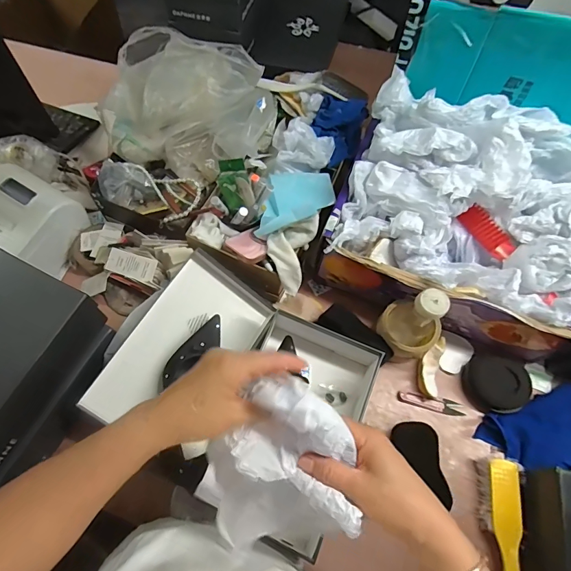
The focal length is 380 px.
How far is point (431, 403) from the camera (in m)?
0.621
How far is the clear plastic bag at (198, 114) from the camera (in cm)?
72.2
